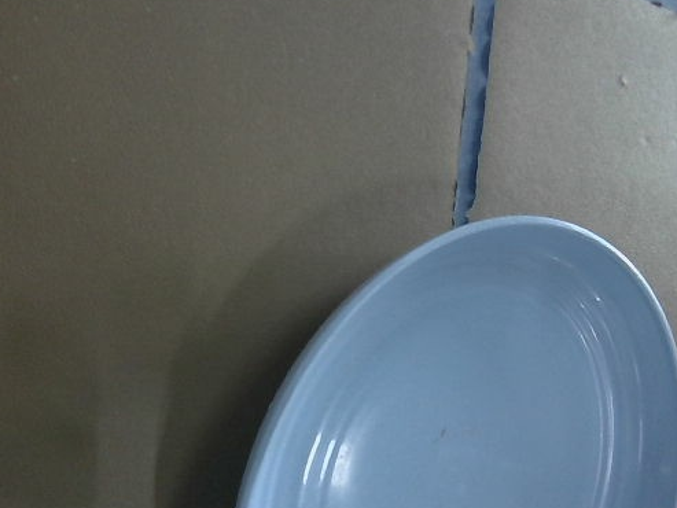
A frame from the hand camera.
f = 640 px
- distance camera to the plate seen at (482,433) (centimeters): 23.7
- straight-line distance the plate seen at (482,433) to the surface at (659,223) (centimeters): 13.0
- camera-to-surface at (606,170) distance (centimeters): 26.6
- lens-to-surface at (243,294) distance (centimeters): 18.9
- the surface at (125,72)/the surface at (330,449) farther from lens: surface at (330,449)
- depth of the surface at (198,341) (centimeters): 18.3
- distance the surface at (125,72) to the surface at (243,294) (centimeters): 6.9
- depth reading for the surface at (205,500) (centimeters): 18.7
